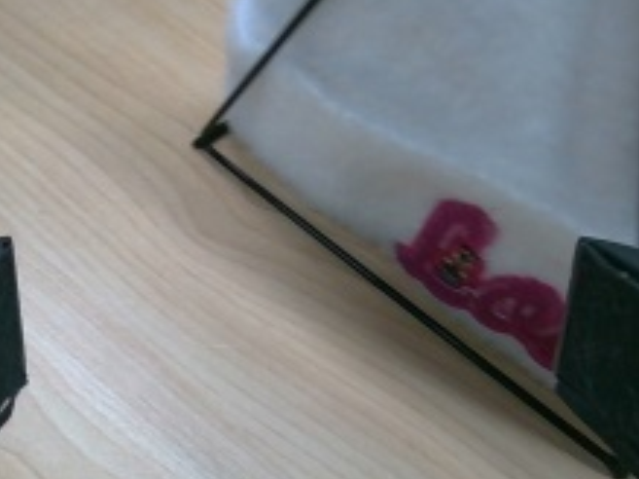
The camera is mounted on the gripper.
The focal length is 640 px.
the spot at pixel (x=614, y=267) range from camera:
0.088 m
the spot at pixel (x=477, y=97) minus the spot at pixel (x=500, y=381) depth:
-0.037 m
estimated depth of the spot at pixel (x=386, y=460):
0.199 m
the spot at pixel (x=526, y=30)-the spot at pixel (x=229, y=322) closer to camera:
the spot at pixel (x=526, y=30)
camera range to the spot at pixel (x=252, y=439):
0.195 m
